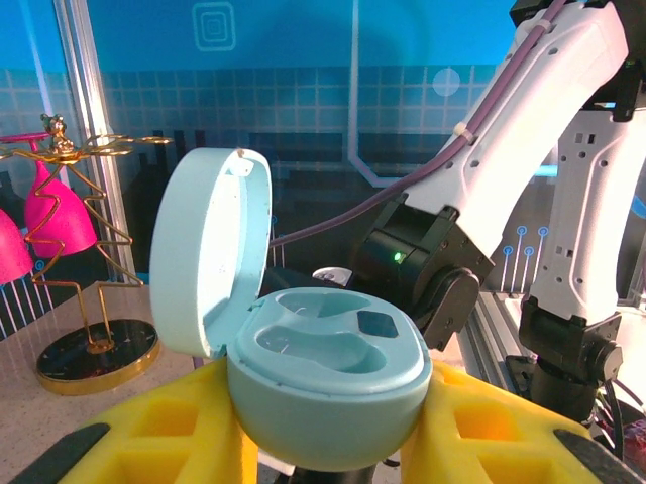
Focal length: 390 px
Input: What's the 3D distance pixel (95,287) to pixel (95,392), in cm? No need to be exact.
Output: 34 centimetres
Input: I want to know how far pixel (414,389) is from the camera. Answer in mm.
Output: 65 millimetres
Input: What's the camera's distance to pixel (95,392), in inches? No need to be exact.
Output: 20 inches
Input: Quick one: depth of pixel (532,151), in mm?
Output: 264 millimetres
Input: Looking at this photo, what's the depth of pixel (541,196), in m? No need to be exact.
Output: 0.68 metres
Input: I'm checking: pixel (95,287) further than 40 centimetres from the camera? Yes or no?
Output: yes
